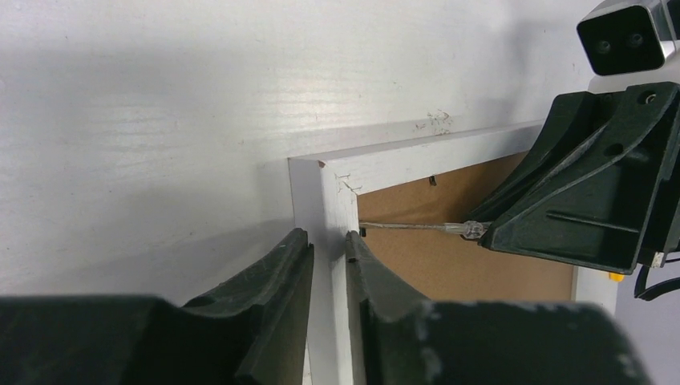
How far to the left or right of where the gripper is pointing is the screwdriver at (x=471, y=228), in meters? Looks like 0.078 m right.
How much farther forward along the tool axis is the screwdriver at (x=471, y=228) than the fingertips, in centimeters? About 2.6 cm, forward only.
